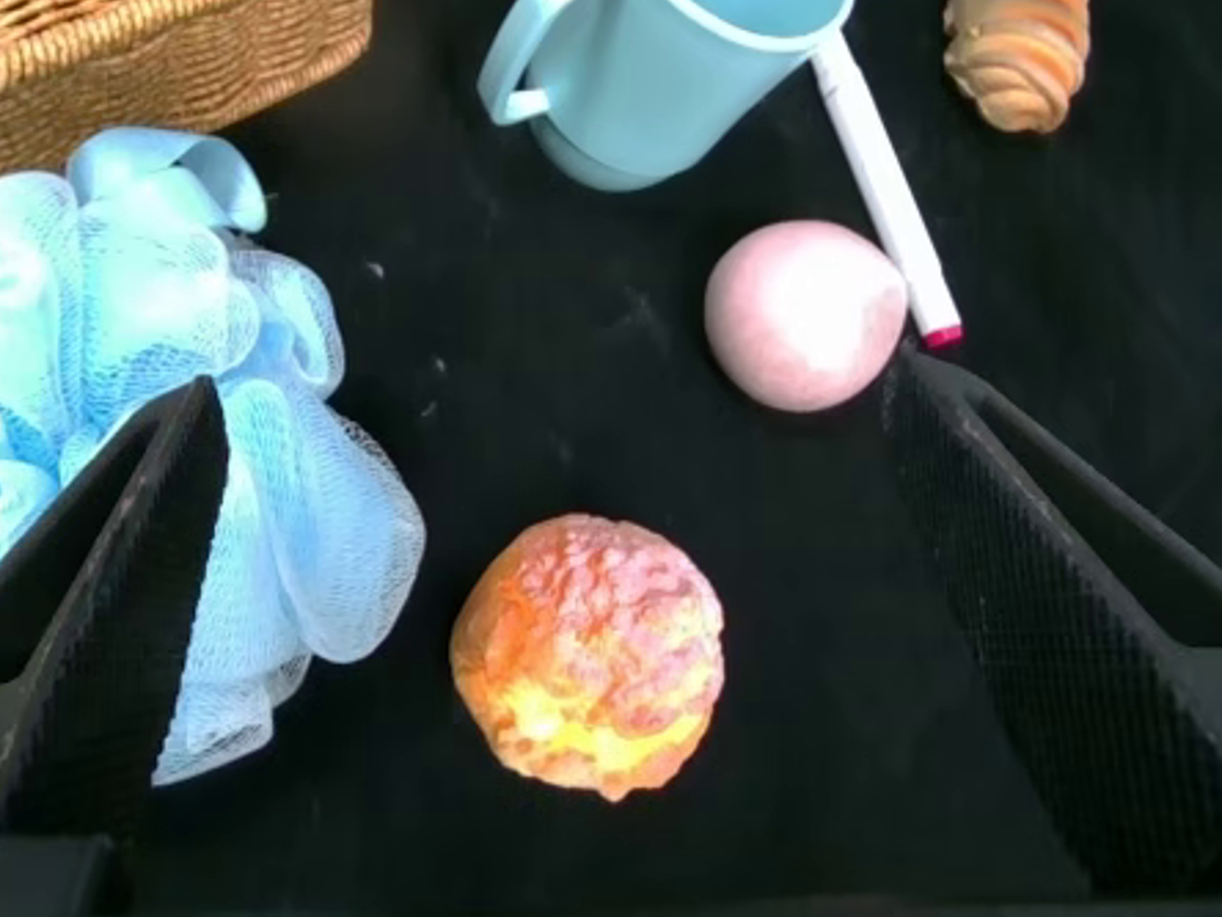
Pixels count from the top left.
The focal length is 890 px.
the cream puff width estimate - 73 mm
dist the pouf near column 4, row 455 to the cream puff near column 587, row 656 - 141 mm
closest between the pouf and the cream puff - The pouf
